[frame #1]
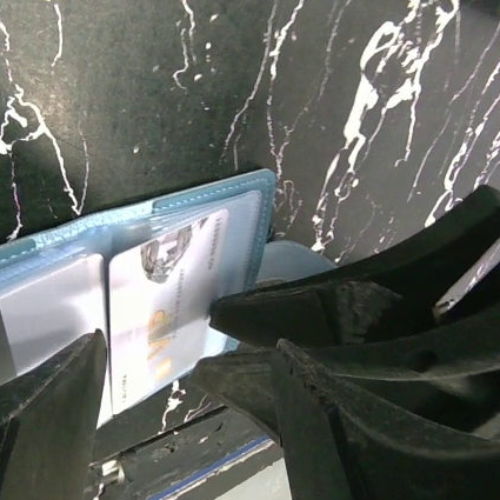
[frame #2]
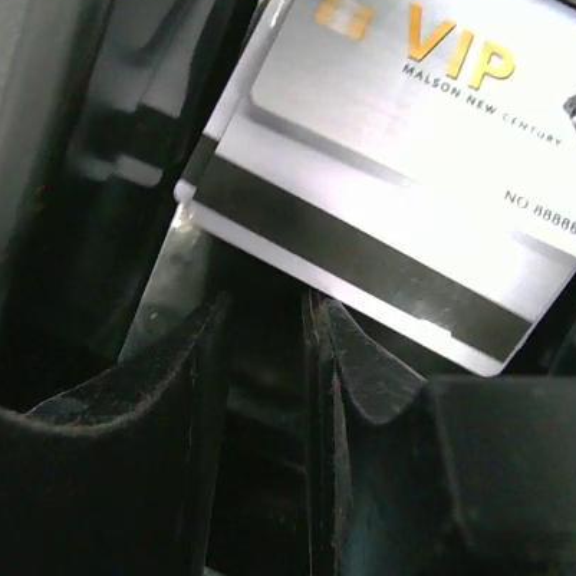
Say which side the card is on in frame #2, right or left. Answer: right
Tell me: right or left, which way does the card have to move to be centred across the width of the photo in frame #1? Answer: right
